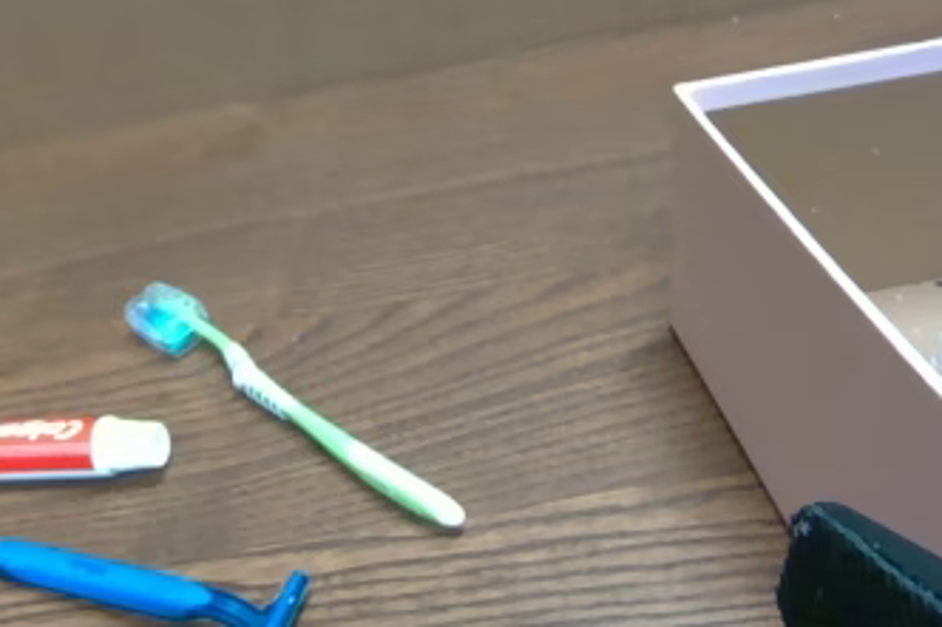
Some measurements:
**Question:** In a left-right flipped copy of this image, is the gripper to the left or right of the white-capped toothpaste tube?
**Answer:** left

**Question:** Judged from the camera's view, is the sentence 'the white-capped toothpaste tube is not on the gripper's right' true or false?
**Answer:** true

